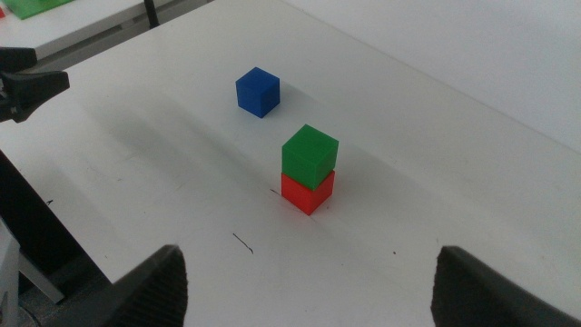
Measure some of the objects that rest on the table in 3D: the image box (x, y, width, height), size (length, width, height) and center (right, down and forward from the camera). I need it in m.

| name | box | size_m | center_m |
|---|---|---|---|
| red cube | [281, 171, 54, 44] | [0.067, 0.036, 0.045] | [0.023, 0.042, 0.538] |

